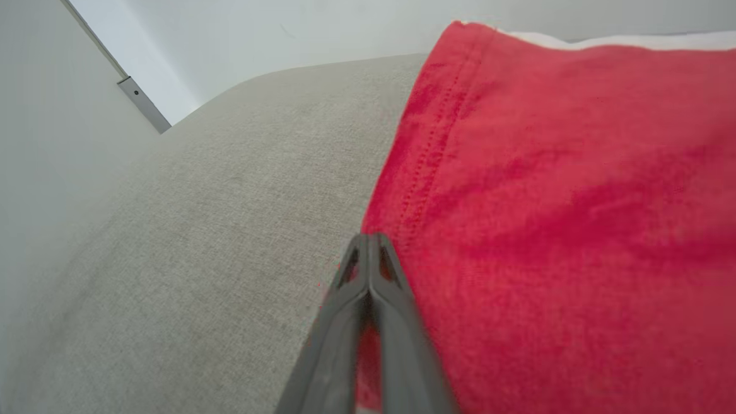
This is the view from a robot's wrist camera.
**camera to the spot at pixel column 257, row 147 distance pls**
0.272 meters.

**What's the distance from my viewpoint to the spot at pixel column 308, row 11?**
0.605 meters.

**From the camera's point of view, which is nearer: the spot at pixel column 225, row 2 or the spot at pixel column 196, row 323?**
The spot at pixel column 196, row 323.

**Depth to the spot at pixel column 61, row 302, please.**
0.243 meters.

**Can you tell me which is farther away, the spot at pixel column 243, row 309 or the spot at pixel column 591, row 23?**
The spot at pixel column 591, row 23.

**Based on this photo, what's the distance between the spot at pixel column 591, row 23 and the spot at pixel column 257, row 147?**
0.442 meters.

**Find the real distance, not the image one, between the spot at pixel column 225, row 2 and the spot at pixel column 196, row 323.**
0.762 meters.

